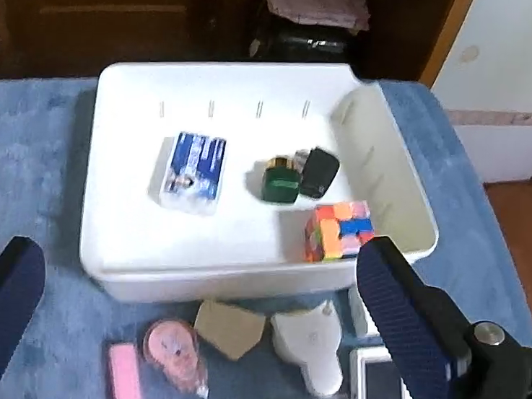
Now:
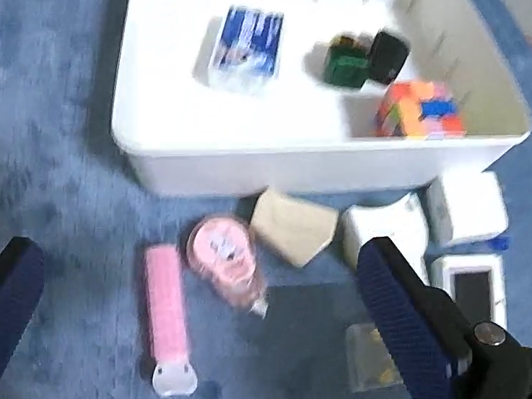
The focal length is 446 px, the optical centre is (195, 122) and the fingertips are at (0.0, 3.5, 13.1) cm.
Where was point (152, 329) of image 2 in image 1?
out of view
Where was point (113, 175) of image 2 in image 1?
[81, 283]
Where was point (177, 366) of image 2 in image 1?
out of view
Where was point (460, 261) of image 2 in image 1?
[373, 352]
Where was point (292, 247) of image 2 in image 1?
[228, 344]
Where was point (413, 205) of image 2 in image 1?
[331, 309]
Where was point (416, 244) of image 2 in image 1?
[335, 339]
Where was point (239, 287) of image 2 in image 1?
[186, 376]
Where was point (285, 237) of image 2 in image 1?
[222, 337]
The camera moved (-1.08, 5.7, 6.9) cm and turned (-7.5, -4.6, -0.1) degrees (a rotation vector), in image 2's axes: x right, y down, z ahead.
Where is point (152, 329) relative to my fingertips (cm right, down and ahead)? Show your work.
In image 1: out of view, so can't triangulate
Depth ≈ 26.0 cm
Right of the camera ≈ -2.7 cm
Down from the camera ≈ 13.2 cm
Offset = (right, down, depth) − fingertips = (-2.7, 13.2, 26.0) − (0.0, 3.5, 13.1) = (-2.7, 9.7, 12.9) cm
Between the fingers? no
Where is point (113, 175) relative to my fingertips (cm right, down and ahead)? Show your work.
In image 1: (81, 283)
Lens distortion: too large to triangulate
Depth ≈ 34.6 cm
Right of the camera ≈ -6.5 cm
Down from the camera ≈ 4.2 cm
Offset = (right, down, depth) − fingertips = (-6.5, 4.2, 34.6) − (0.0, 3.5, 13.1) = (-6.5, 0.7, 21.5) cm
Between the fingers? no
